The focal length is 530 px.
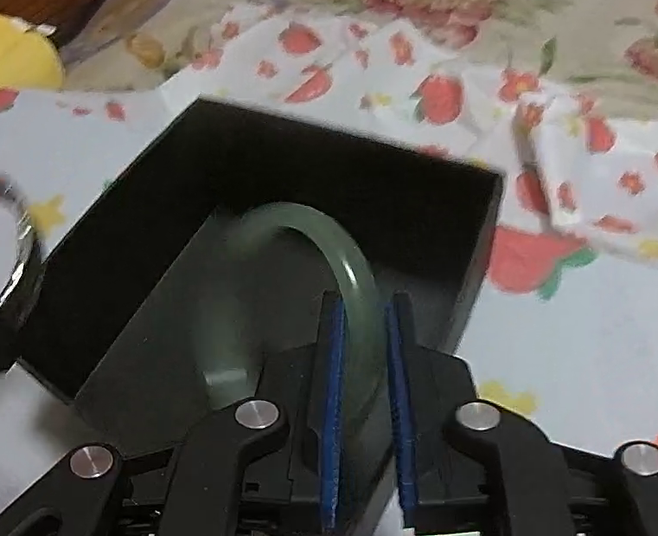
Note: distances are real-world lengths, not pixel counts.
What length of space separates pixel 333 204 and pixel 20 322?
0.13 metres

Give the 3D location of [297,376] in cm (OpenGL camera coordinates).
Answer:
(-0.6, -2.0, -9.9)

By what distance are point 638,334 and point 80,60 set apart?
87.8 cm

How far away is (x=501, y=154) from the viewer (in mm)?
595

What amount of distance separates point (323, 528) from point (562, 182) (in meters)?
0.54

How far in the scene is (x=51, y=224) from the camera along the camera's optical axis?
0.26 m

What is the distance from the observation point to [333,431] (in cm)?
8.3

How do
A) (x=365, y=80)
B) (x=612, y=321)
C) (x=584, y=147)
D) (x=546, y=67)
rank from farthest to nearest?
(x=546, y=67)
(x=365, y=80)
(x=584, y=147)
(x=612, y=321)

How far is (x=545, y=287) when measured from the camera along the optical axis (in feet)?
0.67

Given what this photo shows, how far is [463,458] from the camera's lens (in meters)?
0.08

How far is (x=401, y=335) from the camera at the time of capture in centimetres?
10.8

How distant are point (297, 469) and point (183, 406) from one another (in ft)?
0.40

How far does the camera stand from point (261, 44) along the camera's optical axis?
76.0 centimetres

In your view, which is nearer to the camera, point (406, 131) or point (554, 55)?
point (406, 131)

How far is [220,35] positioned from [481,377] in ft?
2.64

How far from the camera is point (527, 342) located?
19.0 cm

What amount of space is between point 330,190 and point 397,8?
0.84 m

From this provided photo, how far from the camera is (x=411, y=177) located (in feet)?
0.59

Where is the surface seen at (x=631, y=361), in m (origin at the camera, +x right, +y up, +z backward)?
(0.113, -0.040, -0.178)

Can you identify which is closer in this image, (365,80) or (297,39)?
(365,80)

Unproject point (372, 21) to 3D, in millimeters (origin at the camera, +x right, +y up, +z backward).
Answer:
(73, 429, -861)

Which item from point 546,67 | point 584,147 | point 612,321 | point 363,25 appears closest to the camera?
point 612,321

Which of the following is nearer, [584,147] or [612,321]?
[612,321]
